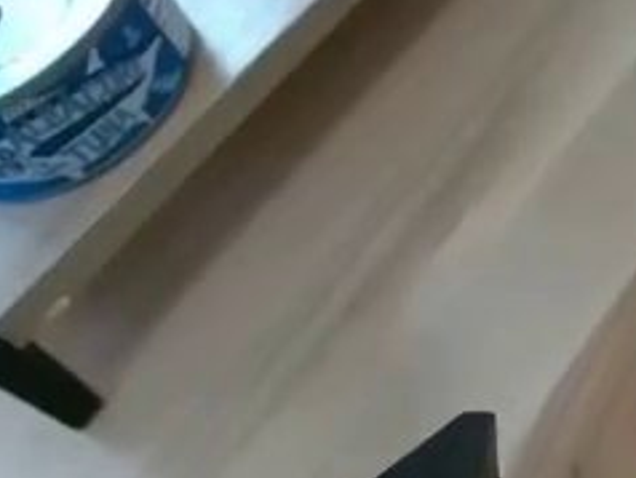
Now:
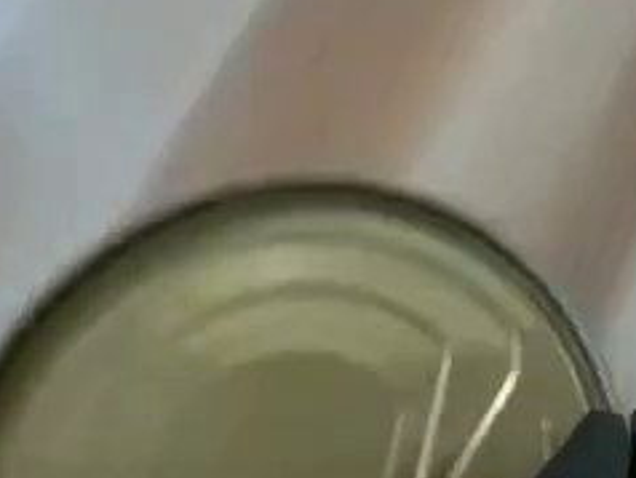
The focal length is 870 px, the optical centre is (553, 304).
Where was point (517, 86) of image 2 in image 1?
out of view
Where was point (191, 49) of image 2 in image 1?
[572, 316]
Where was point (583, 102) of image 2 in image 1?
out of view
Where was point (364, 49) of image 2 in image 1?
out of view
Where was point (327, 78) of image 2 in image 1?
out of view
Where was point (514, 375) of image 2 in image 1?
out of view
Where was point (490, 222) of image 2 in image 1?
out of view
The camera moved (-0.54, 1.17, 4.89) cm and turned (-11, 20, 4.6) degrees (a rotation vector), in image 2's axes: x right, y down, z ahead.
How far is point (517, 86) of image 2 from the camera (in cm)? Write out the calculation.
Same point in image 1: out of view, so can't triangulate
Depth ≈ 16.6 cm
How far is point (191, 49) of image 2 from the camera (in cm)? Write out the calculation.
Same point in image 1: (572, 316)
Lens distortion: small
With the camera's turn undone = (572, 316) rotated by (11, -20, -4.6) degrees = (249, 153)
Parallax in y = 153 - 49 = 104 px
Pixels from centre = 153 - 304 = -151 px
Depth = (focal length × move down - pixels from centre × move ahead) / parallax = (870 × 1.17 - (-151) × 4.89) / 104 = (1017.9 - (-738.39)) / 104 = 1756.29 / 104 = 16.9 cm
